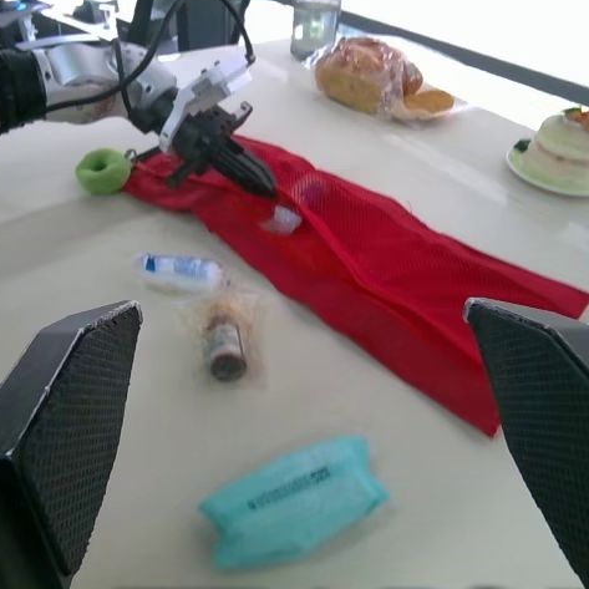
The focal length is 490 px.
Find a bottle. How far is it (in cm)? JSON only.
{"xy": [318, 9], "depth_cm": 79.3}
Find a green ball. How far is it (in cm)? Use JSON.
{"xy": [105, 168], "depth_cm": 53.8}
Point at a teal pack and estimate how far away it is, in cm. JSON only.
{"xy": [282, 511], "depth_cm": 25.4}
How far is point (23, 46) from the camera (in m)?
0.41
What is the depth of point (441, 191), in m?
0.54
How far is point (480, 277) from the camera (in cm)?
41.7
